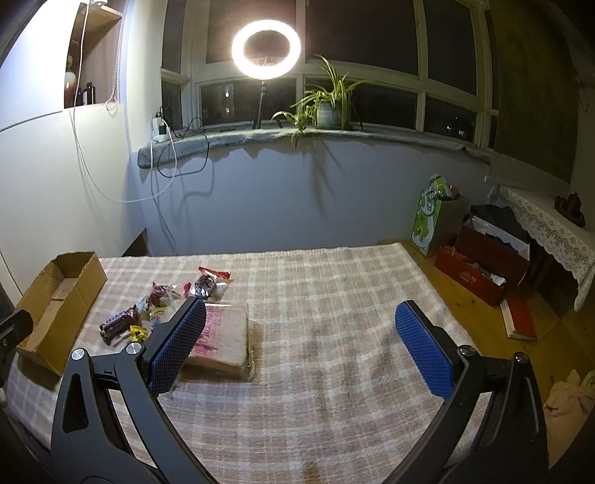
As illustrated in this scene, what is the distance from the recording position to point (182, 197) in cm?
77.0

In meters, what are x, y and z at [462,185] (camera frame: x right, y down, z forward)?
(0.740, -0.224, 0.824)

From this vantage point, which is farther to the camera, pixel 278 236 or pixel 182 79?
pixel 182 79

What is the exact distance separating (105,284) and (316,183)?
702 mm

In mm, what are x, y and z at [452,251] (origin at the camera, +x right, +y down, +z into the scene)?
(573, 61, 718)

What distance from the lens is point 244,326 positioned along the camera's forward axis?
0.25 meters

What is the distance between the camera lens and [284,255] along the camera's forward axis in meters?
0.43

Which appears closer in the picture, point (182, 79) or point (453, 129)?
point (182, 79)

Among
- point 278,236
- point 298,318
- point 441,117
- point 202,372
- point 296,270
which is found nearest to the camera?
point 202,372

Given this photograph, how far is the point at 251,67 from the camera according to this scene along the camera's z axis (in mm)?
694

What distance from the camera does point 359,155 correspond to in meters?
0.75

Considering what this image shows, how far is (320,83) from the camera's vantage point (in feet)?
4.04

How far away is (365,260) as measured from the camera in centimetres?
41.9

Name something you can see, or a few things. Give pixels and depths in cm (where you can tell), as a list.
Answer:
- checked tablecloth (335, 298): 33.7 cm
- cardboard box (56, 298)
- green bag (431, 220): 76.6 cm

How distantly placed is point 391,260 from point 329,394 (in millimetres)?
285

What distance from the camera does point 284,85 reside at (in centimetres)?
123.5

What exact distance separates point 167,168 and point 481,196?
138.5 centimetres

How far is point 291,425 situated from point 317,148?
2.434 feet
